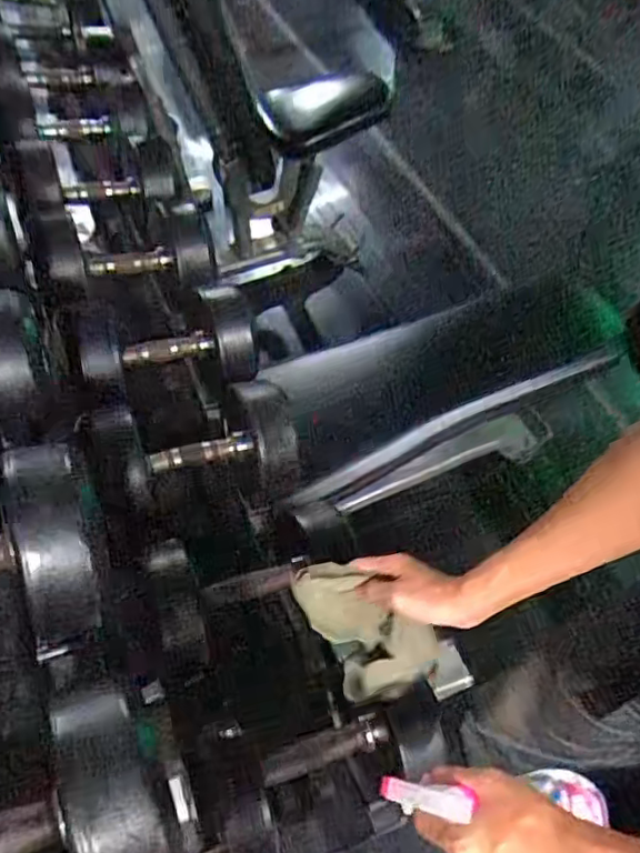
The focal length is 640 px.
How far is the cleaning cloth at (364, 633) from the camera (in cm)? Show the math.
Opposite edges: (327, 562), (397, 697)
True span ≈ 15.7 cm
Span in pixels = sqrt((397 - 327)^2 + (697 - 562)^2) = 152 px
Depth = focal length * true span / span in pixels = 640 * 15.7 / 152 = 66.1 cm
